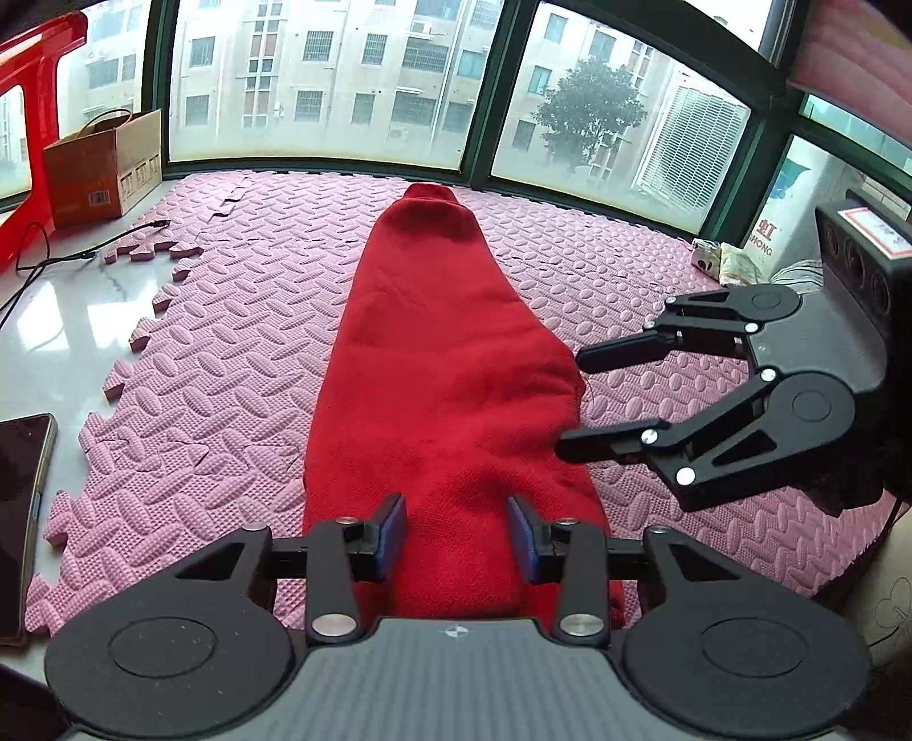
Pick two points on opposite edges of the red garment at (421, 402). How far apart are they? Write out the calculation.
True size ~ 15.3 cm
Endpoints: (318, 399), (578, 409)
Apparent size = sqrt((578 - 318)**2 + (409 - 399)**2) = 260 px
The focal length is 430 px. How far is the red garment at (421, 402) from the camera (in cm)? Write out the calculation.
Depth = focal length * true size / apparent size = 430 * 15.3 / 260 = 25.3 cm
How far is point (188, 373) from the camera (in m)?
0.253
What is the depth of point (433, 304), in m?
0.312
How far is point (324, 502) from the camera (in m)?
0.172
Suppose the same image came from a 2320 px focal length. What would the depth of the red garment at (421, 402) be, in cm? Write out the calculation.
Depth = focal length * true size / apparent size = 2320 * 15.3 / 260 = 136.5 cm
